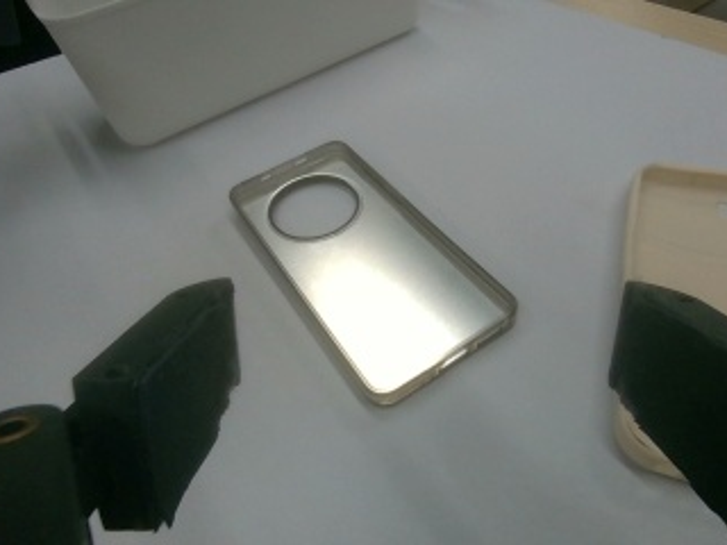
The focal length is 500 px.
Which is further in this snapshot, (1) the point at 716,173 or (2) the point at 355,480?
(1) the point at 716,173

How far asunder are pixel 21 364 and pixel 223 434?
11.7cm

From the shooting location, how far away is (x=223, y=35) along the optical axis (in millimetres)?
331

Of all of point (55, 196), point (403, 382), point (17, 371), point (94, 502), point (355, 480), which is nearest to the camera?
point (94, 502)

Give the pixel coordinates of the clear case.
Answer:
(375, 273)

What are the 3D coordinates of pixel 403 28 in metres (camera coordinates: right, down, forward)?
(0.033, -0.201, 0.405)

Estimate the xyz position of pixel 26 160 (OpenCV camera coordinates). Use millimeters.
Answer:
(-244, -82, 363)

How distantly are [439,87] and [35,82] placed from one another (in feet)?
1.18

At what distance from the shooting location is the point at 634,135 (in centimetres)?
29.0

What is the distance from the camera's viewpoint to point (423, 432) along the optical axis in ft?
0.63

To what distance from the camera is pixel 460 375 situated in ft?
0.67

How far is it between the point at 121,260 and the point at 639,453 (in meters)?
0.27

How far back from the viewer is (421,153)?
308mm

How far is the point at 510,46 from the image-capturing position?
1.252 feet

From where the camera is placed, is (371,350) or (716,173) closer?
(371,350)

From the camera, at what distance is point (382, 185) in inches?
11.40

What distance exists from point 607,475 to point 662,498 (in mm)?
17

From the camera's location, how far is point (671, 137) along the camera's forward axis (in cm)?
28.4
